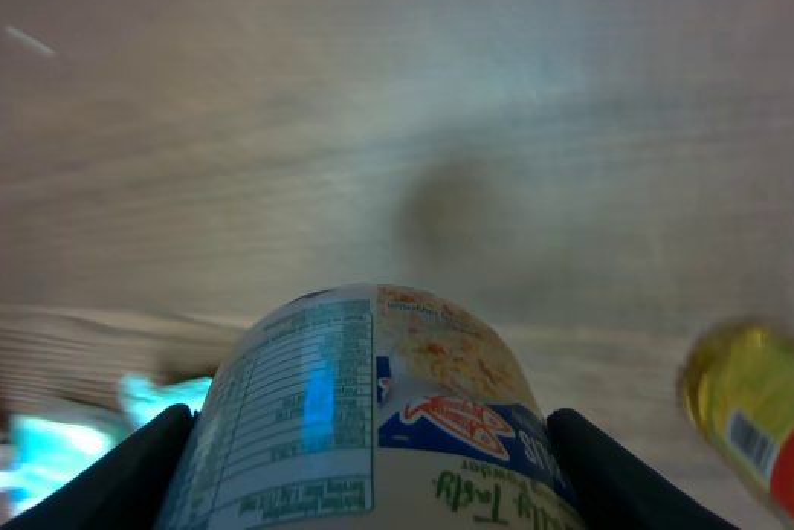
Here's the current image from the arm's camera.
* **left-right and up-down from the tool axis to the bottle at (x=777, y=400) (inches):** 6.4 right and 2.7 down
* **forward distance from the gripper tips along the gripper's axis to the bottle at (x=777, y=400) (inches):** 3.5
